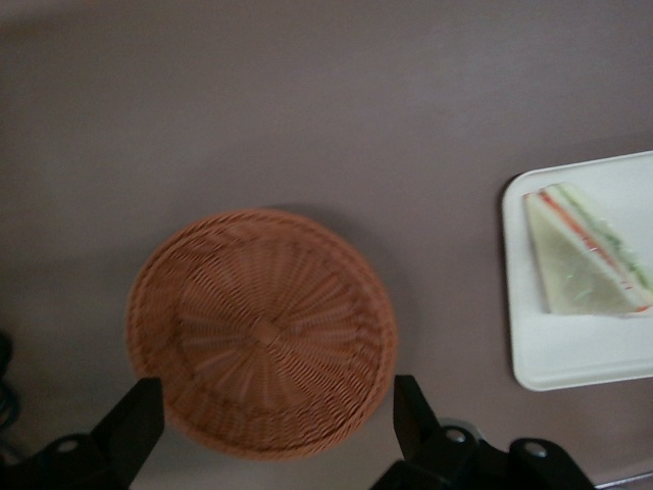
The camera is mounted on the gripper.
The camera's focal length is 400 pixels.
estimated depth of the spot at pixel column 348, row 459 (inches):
20.5
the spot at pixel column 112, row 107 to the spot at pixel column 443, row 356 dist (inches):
18.6
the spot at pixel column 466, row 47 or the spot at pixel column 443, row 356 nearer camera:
spot at pixel column 466, row 47
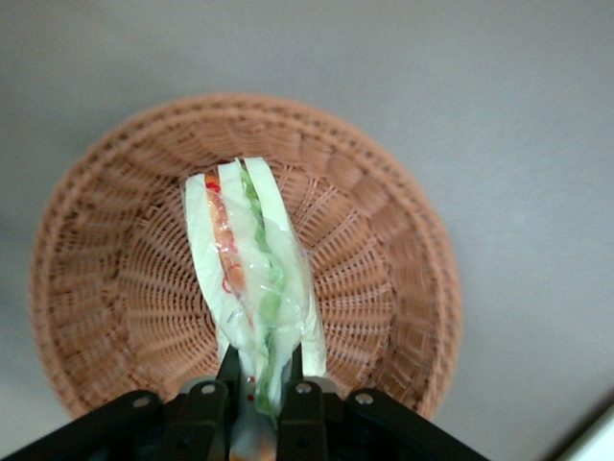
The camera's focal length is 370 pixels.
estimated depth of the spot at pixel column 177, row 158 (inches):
10.0
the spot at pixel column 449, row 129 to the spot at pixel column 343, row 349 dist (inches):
7.1
